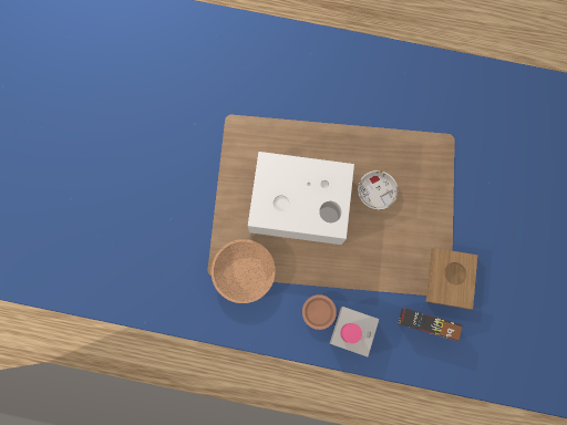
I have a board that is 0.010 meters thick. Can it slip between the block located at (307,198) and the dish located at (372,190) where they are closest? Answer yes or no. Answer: yes
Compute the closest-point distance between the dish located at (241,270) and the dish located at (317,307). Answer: 0.068 meters
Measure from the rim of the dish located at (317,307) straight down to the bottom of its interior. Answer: 0.010 meters
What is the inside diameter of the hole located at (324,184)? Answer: 0.015 meters
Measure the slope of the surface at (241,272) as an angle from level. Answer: 0°
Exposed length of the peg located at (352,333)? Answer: 0.032 meters
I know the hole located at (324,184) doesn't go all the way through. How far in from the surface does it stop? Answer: 0.006 meters
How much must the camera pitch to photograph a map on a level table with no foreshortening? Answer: 12°
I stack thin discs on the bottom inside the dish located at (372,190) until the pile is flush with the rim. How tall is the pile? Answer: 0.011 meters
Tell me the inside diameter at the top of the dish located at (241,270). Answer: 0.107 meters
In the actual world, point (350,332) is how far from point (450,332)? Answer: 0.184 meters
